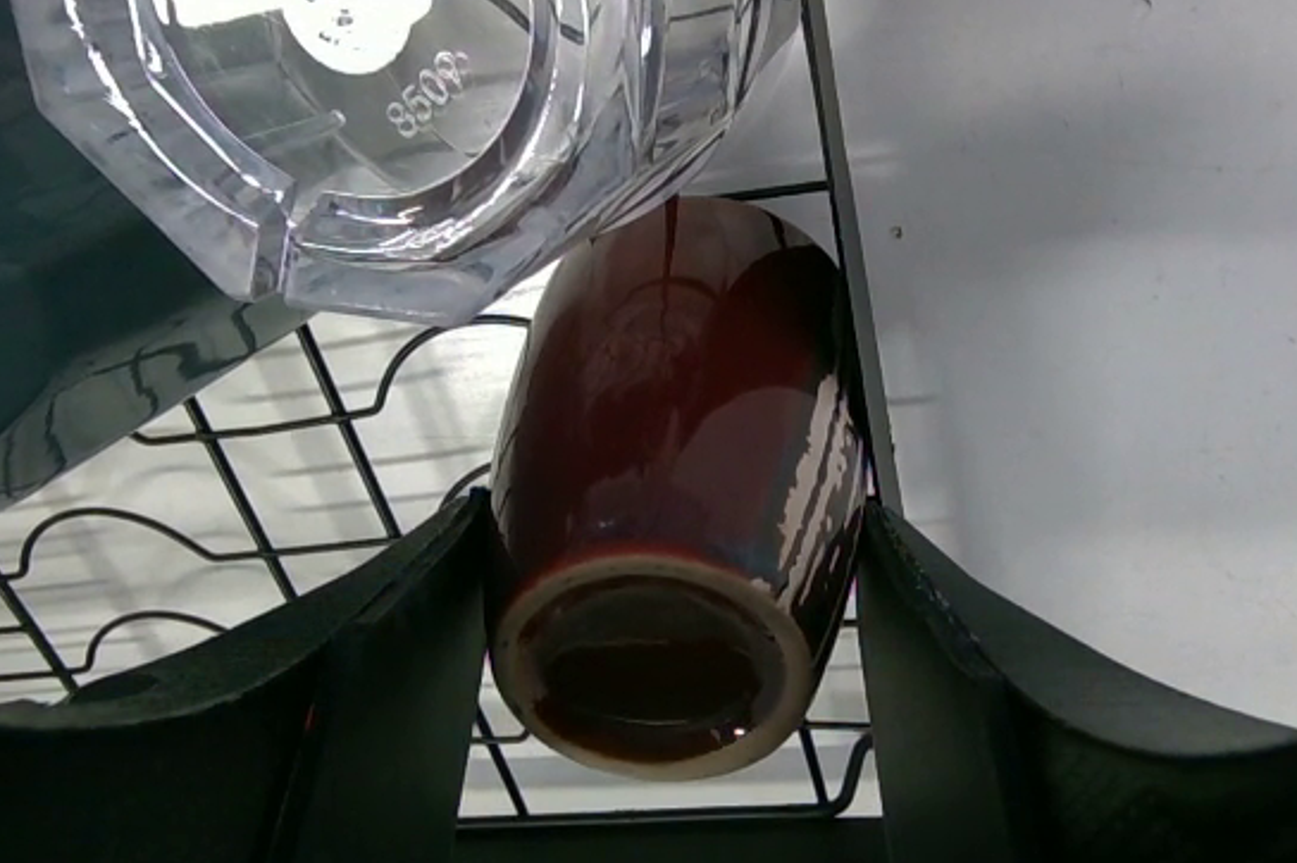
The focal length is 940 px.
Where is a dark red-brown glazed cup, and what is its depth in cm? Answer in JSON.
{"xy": [673, 430], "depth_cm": 12.4}
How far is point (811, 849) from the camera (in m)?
0.250
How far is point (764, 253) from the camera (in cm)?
15.7
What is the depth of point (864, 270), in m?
0.210
